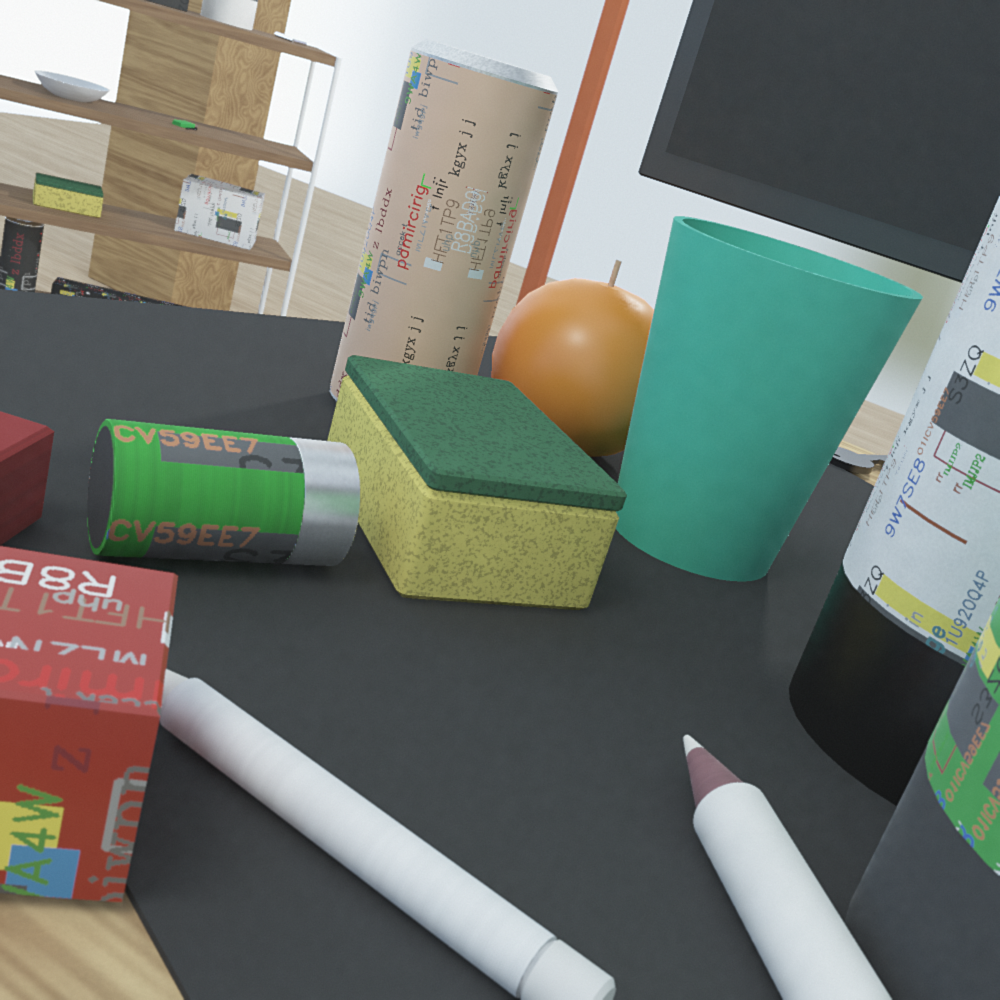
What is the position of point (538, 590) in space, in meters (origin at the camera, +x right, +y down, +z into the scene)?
(0.011, 0.025, 0.317)

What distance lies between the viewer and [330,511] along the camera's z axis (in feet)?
0.946

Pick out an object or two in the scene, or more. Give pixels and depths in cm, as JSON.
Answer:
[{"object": "can", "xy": [446, 210], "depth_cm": 39.0}, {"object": "battery", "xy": [220, 495], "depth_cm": 27.4}]

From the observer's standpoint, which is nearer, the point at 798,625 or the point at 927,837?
the point at 927,837

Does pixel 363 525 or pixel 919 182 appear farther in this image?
pixel 919 182

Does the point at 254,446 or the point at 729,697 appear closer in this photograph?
the point at 254,446

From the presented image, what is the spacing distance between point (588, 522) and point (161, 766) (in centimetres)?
13.9

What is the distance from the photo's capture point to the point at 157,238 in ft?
5.594

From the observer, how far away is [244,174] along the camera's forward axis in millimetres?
3063

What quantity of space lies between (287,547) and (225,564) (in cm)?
1.8

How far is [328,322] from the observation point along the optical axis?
1.782 ft

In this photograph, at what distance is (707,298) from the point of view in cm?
34.9

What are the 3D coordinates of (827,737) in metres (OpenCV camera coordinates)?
(0.083, 0.060, 0.291)

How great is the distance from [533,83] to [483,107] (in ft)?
0.063

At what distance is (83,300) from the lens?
466 mm

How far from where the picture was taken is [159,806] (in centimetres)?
20.4

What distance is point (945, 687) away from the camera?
0.266m

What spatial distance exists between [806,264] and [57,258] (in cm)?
320.7
